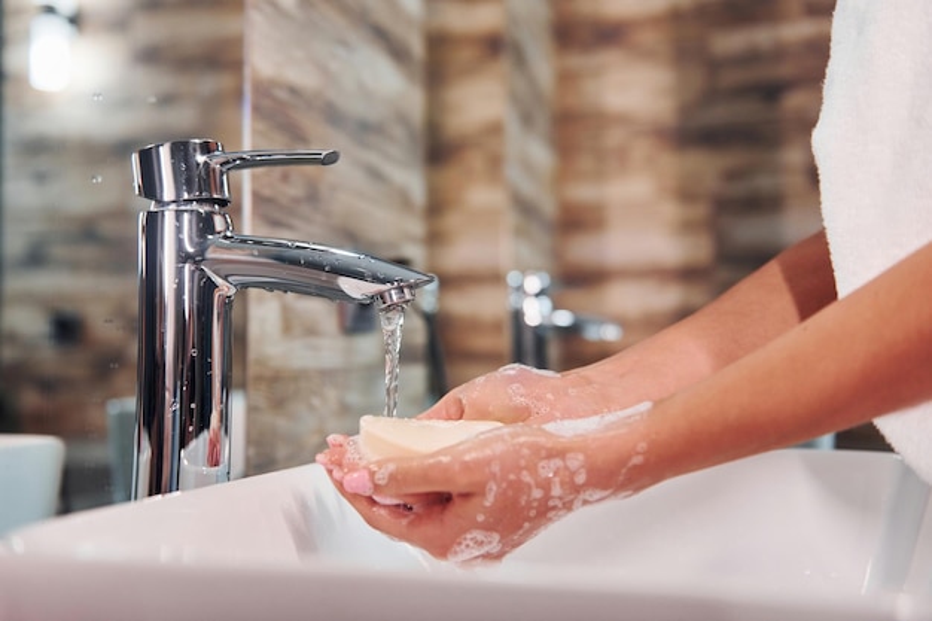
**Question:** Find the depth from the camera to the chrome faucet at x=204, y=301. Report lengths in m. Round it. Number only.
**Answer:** 0.82

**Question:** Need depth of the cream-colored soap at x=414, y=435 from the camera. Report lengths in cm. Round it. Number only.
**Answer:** 74

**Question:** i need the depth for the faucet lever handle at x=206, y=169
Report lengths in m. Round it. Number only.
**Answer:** 0.80

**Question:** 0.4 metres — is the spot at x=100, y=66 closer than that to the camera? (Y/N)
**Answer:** N

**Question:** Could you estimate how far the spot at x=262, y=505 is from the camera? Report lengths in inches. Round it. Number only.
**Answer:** 29

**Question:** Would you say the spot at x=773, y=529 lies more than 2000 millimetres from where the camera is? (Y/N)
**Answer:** N

